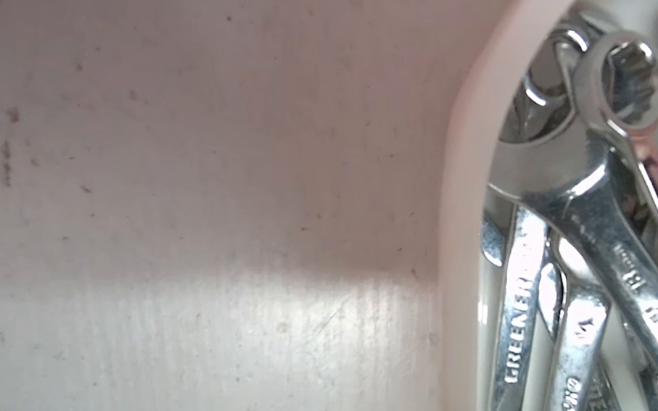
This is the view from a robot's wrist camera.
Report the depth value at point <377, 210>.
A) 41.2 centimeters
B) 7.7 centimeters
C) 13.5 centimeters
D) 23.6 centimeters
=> C
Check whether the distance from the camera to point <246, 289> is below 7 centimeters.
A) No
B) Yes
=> A
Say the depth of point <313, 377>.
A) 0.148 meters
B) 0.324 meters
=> A
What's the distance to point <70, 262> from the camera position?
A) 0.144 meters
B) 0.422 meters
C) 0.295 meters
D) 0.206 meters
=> A
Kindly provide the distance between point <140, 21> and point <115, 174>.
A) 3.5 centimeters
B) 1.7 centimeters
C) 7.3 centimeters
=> A
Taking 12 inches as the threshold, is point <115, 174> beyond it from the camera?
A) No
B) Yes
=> A
